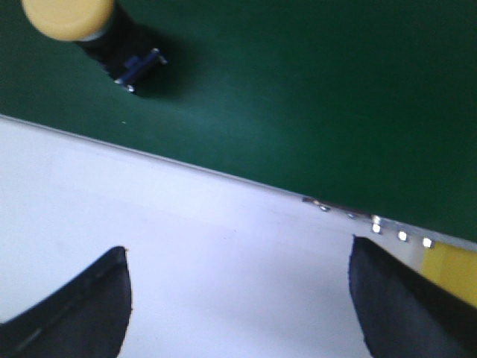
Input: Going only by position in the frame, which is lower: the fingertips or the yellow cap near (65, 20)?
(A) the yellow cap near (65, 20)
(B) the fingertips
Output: (B) the fingertips
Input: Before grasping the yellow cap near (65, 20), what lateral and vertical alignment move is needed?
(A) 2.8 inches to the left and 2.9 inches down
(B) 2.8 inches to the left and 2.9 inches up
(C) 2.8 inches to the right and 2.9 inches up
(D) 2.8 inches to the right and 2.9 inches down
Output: (B) 2.8 inches to the left and 2.9 inches up
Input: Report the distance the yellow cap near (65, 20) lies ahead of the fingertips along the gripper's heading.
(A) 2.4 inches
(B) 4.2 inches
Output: (A) 2.4 inches
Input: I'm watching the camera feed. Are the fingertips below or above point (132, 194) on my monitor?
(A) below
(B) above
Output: (A) below
